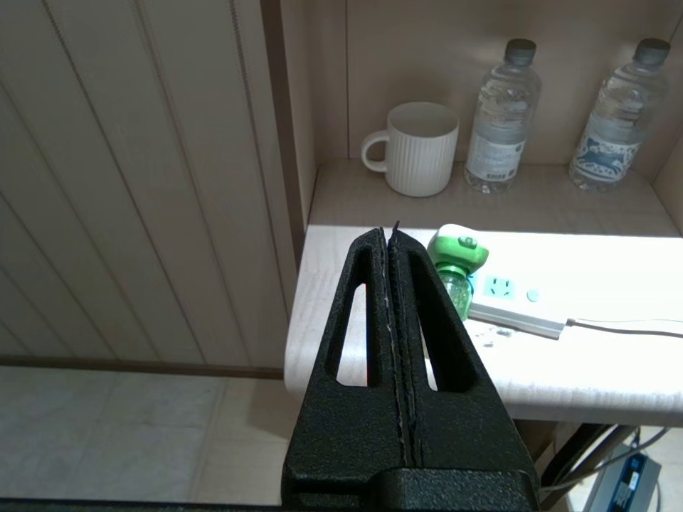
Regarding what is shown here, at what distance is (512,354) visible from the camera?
46.2cm

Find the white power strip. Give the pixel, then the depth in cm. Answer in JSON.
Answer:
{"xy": [514, 301], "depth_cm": 47.4}

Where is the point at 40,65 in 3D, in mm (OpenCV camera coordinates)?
(-440, -280, 691)

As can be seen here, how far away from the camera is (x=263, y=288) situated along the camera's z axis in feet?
3.297

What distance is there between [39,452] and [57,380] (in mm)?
208

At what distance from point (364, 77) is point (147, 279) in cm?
68.5

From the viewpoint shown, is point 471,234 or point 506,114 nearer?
point 471,234

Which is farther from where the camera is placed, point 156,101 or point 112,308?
point 112,308

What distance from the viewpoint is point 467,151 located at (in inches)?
25.86

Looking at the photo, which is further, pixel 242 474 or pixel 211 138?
pixel 242 474

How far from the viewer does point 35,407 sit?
51.68 inches

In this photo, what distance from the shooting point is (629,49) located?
21.61 inches

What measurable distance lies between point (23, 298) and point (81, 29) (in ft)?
2.571

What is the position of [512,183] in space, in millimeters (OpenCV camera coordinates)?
(230, -98, 629)

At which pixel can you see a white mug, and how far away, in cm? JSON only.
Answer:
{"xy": [417, 148], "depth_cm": 57.6}

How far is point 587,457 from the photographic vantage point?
812 millimetres

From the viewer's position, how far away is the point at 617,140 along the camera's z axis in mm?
568

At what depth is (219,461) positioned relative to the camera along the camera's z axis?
1152 millimetres

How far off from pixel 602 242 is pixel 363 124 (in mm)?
344
